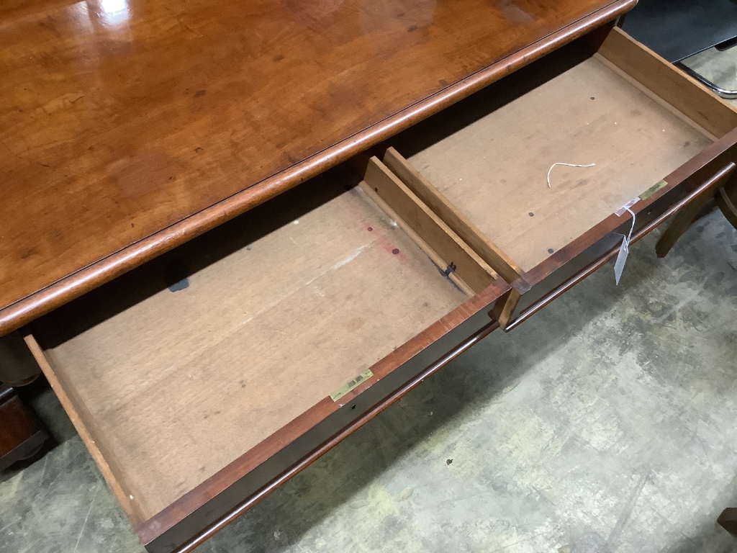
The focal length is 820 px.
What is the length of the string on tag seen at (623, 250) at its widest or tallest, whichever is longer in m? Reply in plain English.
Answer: Physically, the string on tag seen at (623, 250) is about 0.13 m in length.
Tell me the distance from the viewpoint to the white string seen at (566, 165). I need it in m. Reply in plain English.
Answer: In this image, the depth of the white string seen at (566, 165) is roughly 1.52 m.
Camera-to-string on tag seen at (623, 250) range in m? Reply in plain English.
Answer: In this image, the depth of the string on tag seen at (623, 250) is roughly 1.43 m.
